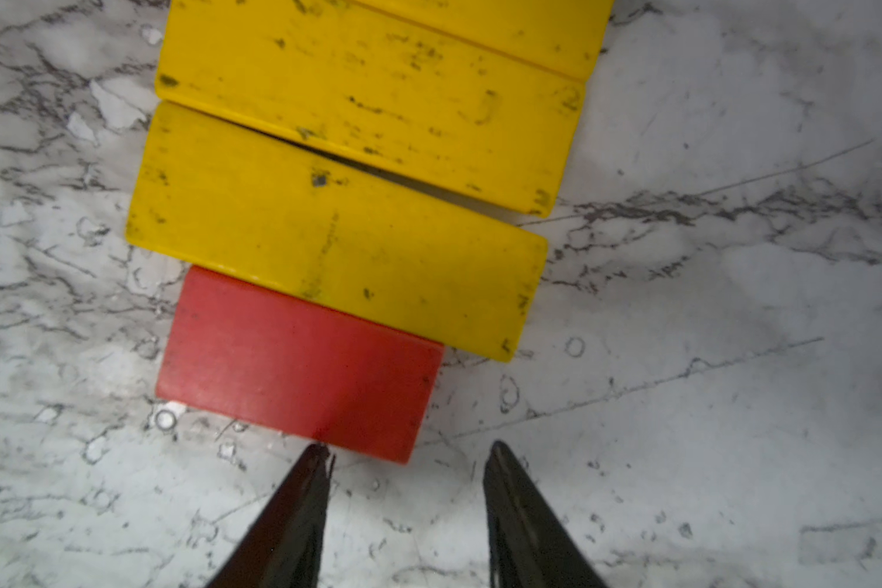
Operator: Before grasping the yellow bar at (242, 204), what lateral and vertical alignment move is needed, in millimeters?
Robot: Left: 37 mm and up: 58 mm
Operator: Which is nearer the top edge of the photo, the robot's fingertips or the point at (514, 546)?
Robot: The robot's fingertips
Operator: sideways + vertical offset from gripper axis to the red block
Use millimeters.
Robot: Left: 28 mm and up: 27 mm
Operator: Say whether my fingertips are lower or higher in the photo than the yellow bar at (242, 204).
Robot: Lower
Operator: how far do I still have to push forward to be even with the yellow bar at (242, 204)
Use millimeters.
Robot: 17 mm
